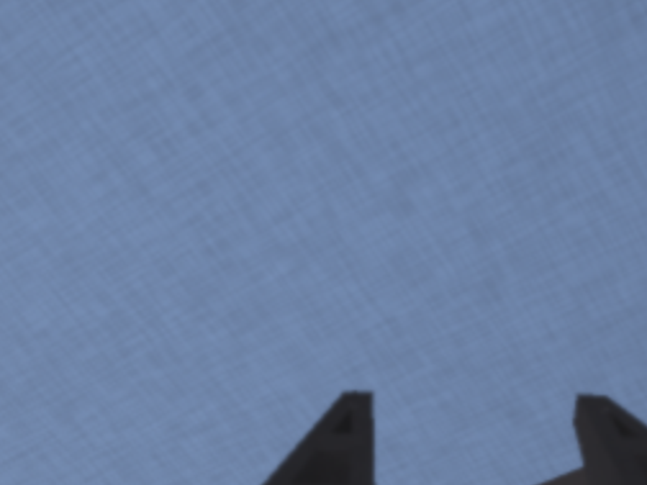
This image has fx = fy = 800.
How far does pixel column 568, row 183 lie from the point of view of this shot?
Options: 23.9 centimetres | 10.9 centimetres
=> 23.9 centimetres
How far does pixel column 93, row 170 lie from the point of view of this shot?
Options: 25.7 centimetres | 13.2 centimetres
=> 25.7 centimetres
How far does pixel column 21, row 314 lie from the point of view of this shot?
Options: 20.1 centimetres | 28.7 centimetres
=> 28.7 centimetres
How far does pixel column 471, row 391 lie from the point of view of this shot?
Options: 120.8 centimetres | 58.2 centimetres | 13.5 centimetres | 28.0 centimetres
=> 28.0 centimetres
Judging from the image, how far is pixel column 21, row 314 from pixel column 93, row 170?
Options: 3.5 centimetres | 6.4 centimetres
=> 6.4 centimetres
